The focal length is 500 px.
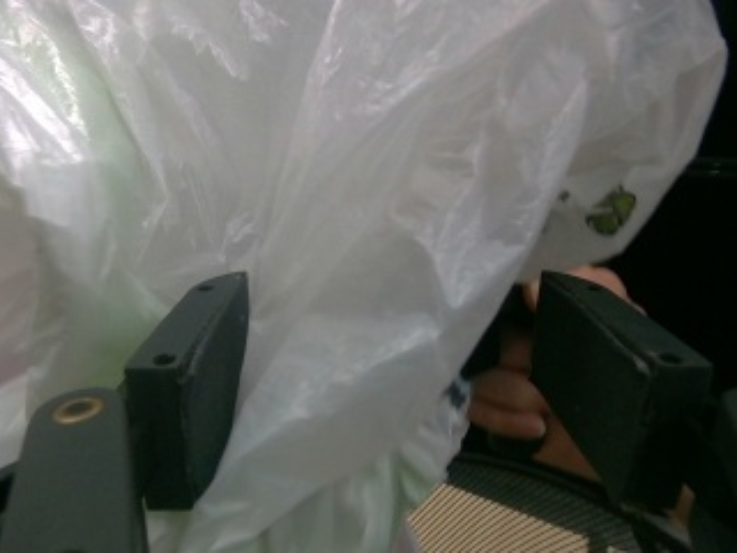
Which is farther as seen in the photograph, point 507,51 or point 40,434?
point 507,51

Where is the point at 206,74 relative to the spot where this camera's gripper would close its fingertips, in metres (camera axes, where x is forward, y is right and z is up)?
(0.020, -0.049, 0.063)

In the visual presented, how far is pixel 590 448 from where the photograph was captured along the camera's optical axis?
0.285 feet

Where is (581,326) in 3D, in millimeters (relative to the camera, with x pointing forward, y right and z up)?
(90, 37, -9)

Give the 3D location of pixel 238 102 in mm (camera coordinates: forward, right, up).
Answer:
(134, -35, 47)

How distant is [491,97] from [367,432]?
0.07m

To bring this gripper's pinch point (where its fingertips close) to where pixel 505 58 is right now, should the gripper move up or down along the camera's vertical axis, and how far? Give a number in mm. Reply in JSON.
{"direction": "up", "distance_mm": 49}

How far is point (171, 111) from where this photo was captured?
0.13 metres

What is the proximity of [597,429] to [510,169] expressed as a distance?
0.156 feet

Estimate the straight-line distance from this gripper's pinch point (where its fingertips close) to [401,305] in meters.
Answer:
0.02

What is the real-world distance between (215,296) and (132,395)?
0.085 ft

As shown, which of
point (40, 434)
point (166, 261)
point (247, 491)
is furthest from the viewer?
point (166, 261)

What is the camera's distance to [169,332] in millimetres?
76

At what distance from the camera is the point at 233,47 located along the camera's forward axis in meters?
0.14

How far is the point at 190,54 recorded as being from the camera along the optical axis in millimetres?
134

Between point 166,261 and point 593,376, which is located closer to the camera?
point 593,376

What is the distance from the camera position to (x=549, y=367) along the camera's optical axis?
103mm

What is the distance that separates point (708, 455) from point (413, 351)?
0.143 ft

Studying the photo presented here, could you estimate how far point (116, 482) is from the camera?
0.170ft

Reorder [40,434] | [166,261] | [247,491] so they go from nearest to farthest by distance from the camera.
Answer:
1. [40,434]
2. [247,491]
3. [166,261]

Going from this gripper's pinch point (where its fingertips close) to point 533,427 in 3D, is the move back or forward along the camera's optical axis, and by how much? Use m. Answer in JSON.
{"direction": "forward", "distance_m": 0.096}

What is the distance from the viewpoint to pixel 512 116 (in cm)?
9.4

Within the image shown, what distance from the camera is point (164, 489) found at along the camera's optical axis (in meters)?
0.07

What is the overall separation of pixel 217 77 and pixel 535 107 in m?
0.09

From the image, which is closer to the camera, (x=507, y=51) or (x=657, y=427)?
(x=657, y=427)

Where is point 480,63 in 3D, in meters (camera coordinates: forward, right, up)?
(0.095, 0.021, 0.040)
